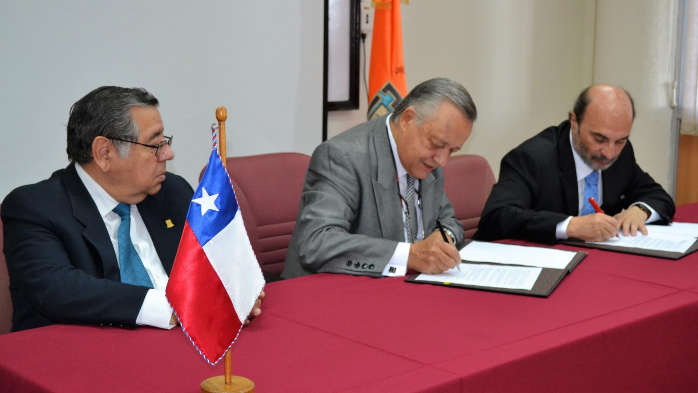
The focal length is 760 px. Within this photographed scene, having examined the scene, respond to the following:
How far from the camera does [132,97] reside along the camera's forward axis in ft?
6.74

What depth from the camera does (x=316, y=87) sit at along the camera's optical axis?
4.30 m

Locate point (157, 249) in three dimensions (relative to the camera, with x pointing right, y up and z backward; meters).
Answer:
(-0.55, -0.15, -2.18)

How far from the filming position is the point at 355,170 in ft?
8.18

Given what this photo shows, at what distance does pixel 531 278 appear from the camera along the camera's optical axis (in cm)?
214

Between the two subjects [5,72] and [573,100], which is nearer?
[5,72]

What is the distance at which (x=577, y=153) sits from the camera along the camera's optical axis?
3.17 m

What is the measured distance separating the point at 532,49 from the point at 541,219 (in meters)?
3.29

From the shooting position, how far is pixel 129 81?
11.4 feet

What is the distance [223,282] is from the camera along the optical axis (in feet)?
4.38

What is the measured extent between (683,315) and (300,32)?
2771 millimetres

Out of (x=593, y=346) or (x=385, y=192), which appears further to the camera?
(x=385, y=192)

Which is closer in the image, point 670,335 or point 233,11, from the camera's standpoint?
point 670,335

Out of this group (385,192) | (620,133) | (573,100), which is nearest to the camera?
(385,192)

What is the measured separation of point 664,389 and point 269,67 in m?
2.72

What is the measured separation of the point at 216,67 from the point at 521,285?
2.26m

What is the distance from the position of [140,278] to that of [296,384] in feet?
2.86

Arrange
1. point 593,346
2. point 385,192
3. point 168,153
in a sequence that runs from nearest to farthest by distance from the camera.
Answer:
point 593,346
point 168,153
point 385,192

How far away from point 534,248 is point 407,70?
264cm

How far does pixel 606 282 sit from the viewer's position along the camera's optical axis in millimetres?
2154

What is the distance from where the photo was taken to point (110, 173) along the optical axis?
2061mm

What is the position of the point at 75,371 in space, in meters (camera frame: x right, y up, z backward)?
(-0.52, -0.33, -1.43)

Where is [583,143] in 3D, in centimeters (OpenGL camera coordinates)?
(97, 22, -311)
